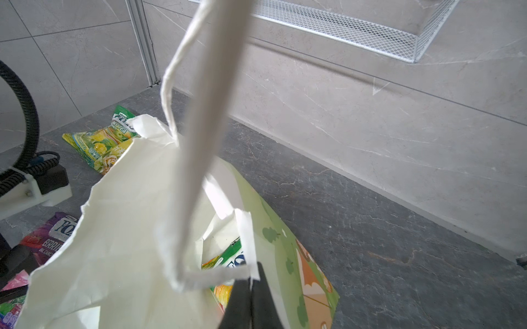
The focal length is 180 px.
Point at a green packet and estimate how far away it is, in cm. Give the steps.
Location: (96, 144)
Edges: (81, 156), (128, 110)
Span in pixels = √((128 − 81)² + (156 − 110)²) = 66 px
Real span ≈ 16.4 cm
Depth = focal length × real span / span in pixels = 180 × 16.4 / 66 = 44.7 cm
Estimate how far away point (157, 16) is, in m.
0.591
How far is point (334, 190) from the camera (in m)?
0.462
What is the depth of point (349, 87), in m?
0.409
